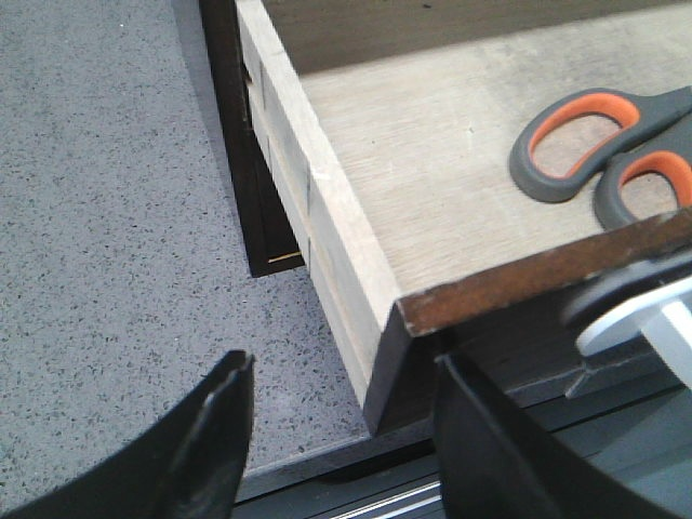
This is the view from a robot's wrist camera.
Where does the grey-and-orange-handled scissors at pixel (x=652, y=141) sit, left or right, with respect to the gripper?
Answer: Right.
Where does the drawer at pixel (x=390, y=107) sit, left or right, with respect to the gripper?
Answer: Right.
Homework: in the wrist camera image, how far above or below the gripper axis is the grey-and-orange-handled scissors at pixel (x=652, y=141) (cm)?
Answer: Up 3.1 centimeters.
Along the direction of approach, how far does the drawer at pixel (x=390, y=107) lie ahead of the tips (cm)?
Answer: 14.6 centimeters.
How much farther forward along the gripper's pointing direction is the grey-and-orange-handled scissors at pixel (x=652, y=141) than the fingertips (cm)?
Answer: 12.5 centimeters.
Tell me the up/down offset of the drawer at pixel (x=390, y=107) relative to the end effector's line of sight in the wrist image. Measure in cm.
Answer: Up 4.3 centimeters.
